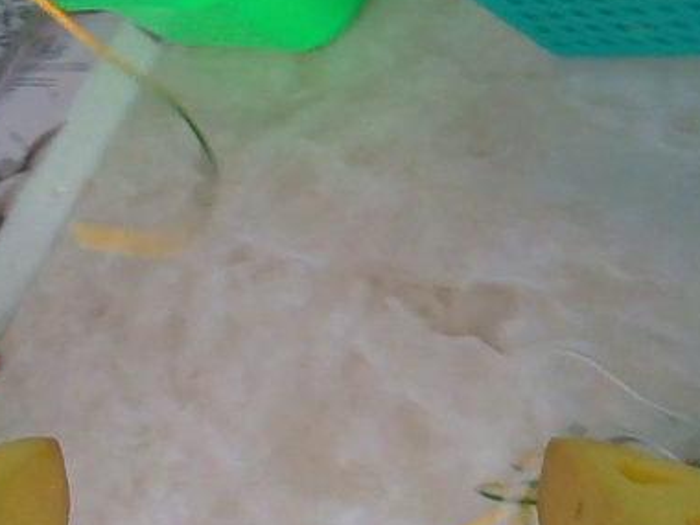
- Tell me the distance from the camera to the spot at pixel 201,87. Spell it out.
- Four hundred ninety-nine millimetres
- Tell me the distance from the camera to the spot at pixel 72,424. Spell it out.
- Four hundred sixteen millimetres
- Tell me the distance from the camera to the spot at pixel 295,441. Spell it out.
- Three hundred twenty-four millimetres
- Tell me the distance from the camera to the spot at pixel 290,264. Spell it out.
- Three hundred seventy-three millimetres
